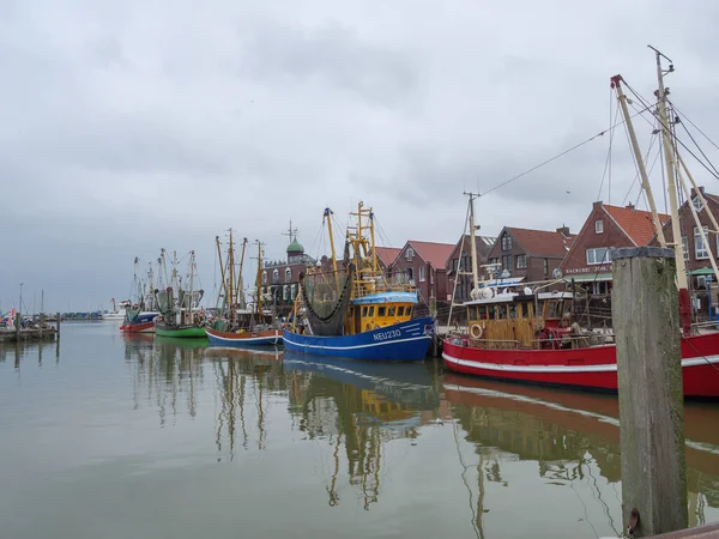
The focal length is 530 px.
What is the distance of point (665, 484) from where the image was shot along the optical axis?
4.88 meters

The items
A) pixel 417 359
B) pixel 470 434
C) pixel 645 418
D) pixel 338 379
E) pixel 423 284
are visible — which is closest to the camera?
pixel 645 418

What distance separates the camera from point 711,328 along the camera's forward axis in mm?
22391

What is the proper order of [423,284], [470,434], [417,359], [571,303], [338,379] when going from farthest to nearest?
[423,284], [417,359], [338,379], [571,303], [470,434]

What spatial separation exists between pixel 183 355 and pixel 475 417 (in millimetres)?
32036

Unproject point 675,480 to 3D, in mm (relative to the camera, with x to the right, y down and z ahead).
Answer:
(2936, 1967, 4902)

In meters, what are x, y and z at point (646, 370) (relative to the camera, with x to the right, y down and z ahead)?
(2.67, 0.94, 4.90)

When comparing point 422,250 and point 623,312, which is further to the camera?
point 422,250

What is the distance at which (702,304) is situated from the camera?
3284 centimetres

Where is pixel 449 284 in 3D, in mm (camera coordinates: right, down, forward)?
(9700, 1606, 56531)

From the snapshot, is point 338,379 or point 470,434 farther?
point 338,379

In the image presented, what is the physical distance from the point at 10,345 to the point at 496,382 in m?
49.4

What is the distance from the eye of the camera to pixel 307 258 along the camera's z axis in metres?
79.6

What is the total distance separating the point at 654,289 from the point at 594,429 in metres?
9.68

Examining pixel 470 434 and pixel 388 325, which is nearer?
pixel 470 434

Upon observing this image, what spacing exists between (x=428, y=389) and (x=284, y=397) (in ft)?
18.5

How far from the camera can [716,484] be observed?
907 cm

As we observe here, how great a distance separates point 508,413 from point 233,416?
841cm

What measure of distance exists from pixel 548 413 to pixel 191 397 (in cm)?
1318

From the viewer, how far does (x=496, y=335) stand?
21.6 m

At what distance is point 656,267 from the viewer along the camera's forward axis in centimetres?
502

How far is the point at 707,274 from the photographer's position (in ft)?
107

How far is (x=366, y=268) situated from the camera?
37.3 metres
